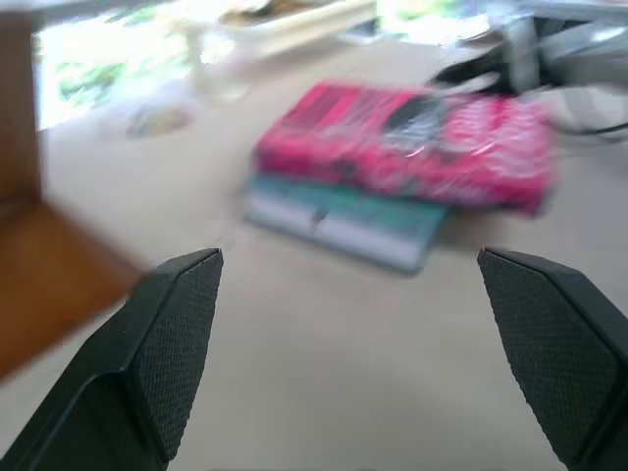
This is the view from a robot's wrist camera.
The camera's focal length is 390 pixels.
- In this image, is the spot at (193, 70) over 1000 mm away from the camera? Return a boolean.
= False
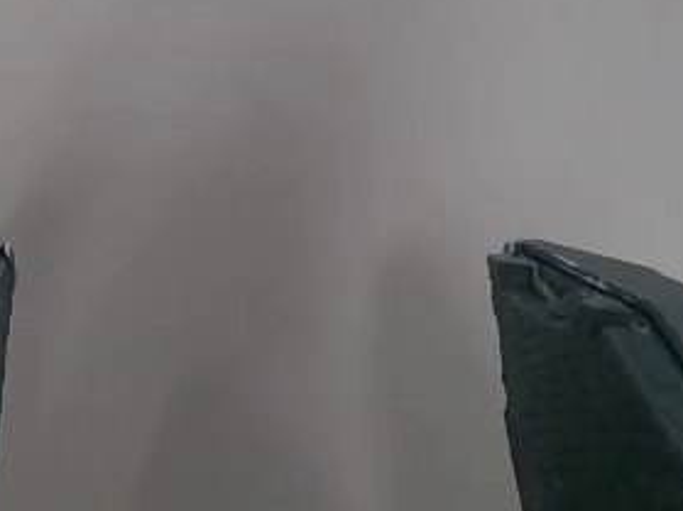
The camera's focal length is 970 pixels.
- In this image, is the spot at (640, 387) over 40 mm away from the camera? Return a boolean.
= True
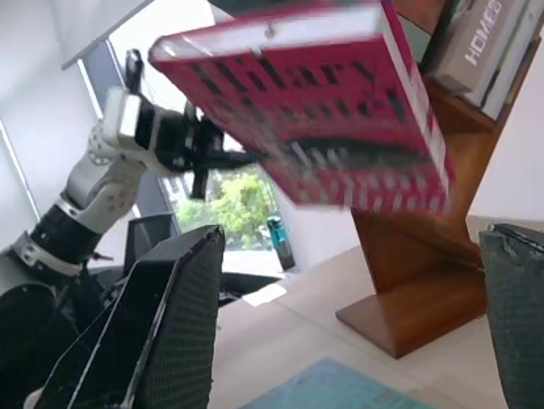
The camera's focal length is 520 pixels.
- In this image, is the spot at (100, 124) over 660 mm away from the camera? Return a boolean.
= False
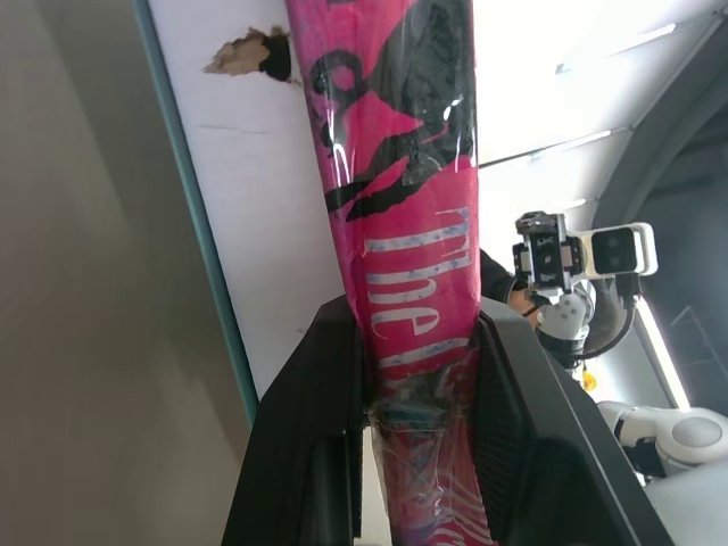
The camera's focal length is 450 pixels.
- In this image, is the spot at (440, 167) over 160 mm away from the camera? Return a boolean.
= False
